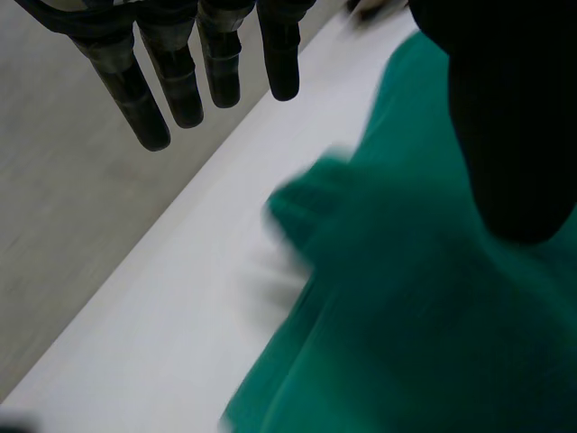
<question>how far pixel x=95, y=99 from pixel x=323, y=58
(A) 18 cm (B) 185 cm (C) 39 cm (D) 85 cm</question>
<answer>(C)</answer>
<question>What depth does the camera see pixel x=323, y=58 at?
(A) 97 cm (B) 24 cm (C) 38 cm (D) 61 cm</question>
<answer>(D)</answer>
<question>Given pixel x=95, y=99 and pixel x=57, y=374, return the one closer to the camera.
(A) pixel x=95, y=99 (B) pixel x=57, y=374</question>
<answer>(B)</answer>
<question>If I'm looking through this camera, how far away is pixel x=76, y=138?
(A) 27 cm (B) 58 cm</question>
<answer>(B)</answer>
